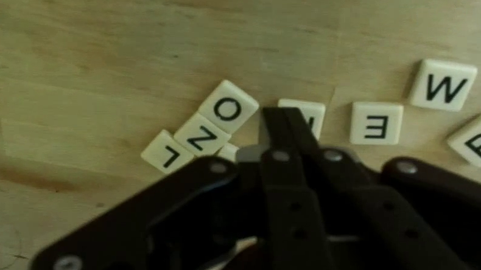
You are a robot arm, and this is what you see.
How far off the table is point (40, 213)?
0.000 m.
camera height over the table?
0.160 m.
